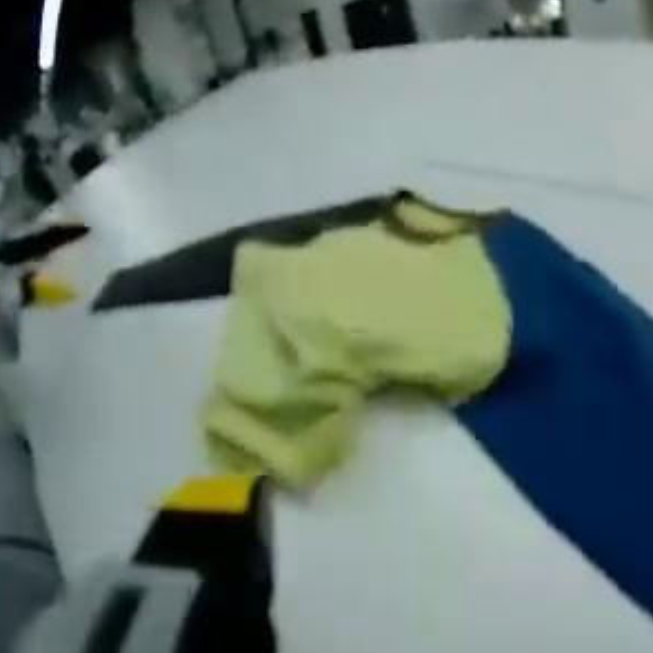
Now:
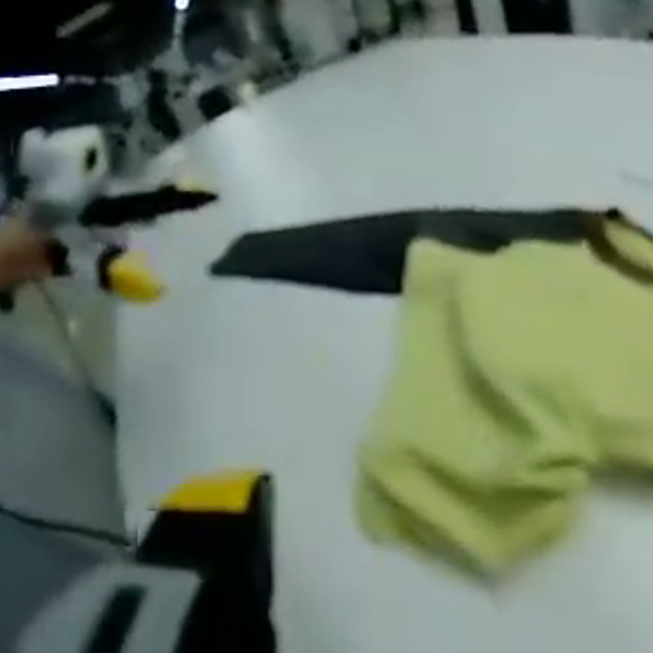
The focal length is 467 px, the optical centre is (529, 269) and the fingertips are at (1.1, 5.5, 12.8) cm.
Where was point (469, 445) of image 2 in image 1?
[273, 389]
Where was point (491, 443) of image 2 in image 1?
[289, 384]
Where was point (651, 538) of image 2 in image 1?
[420, 438]
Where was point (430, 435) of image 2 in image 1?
[242, 382]
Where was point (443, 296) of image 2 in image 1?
[259, 284]
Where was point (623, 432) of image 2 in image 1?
[392, 359]
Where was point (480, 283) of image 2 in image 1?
[287, 266]
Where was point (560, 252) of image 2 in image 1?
[358, 232]
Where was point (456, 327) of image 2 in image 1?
[267, 306]
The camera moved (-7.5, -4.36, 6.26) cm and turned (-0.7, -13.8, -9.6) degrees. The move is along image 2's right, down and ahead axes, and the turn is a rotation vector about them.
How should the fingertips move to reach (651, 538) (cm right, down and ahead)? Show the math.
In image 1: (420, 438)
Lens distortion: too large to triangulate
Depth ≈ 19.7 cm
Right of the camera ≈ 6.0 cm
Down from the camera ≈ 13.2 cm
Offset = (right, down, depth) - fingertips = (6.0, 13.2, 19.7) - (1.1, 5.5, 12.8) = (4.9, 7.7, 6.9) cm
Would the fingertips close on that exact spot? no
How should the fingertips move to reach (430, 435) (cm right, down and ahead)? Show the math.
In image 1: (242, 382)
Lens distortion: significant, but it mostly cancels in the depth
With the camera's turn undone = (242, 382) rotated by (0.7, 13.8, 9.6) degrees = (367, 329)
Shift in y = 329 - 435 = -106 px
Pixels from centre = 329 - 269 = 60 px
Depth = (focal length · move down - pixels from centre · move ahead) / shift = (467 · (-4.36) - 60 · 6.26) / (-106) = (-2036.12 - 375.6) / (-106) = -2411.72 / (-106) = 22.8 cm
Right of the camera ≈ -5.2 cm
Down from the camera ≈ 8.6 cm
Offset = (right, down, depth) - fingertips = (-5.2, 8.6, 22.8) - (1.1, 5.5, 12.8) = (-6.3, 3.1, 10.0) cm
Would the fingertips close on that exact spot? no
